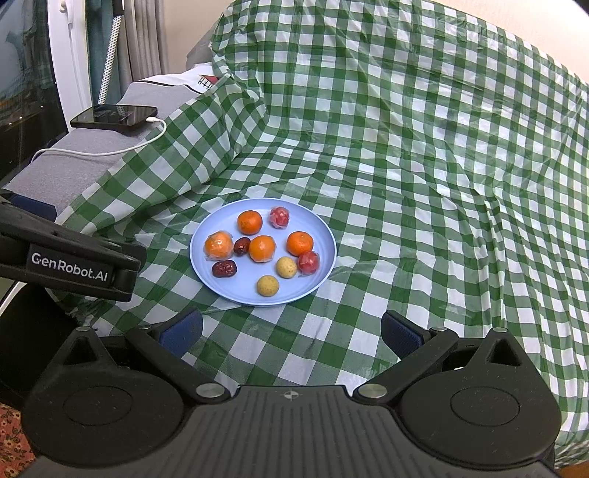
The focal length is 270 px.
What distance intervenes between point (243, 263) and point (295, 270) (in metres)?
0.072

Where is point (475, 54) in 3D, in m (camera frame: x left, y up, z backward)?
(-0.456, 0.475, -0.441)

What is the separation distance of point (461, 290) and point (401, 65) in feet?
1.744

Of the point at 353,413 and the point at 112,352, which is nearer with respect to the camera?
the point at 353,413

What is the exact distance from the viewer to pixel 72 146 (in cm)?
29.3

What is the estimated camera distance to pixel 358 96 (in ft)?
1.913

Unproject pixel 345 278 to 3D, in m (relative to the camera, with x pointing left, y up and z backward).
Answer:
(-0.072, -0.045, -0.370)

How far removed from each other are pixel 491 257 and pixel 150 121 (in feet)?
2.046

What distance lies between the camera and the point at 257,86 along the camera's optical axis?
620mm

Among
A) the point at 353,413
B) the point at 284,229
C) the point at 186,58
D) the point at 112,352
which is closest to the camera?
the point at 353,413

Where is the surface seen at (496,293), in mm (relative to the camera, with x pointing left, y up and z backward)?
(-323, -76, -343)

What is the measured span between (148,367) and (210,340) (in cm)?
23.4

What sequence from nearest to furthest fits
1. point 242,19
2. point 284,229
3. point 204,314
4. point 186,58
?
point 204,314, point 284,229, point 242,19, point 186,58

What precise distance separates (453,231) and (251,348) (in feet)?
1.323

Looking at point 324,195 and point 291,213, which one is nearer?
point 291,213

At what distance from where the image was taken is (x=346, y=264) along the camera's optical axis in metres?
0.385

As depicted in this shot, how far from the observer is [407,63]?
20.31 inches

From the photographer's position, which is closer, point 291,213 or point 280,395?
point 280,395

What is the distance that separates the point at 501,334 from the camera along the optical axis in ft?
0.236

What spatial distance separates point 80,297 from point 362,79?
0.695 m

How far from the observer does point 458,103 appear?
52.4cm

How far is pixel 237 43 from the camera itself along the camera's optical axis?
570 mm

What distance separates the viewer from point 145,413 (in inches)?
1.71
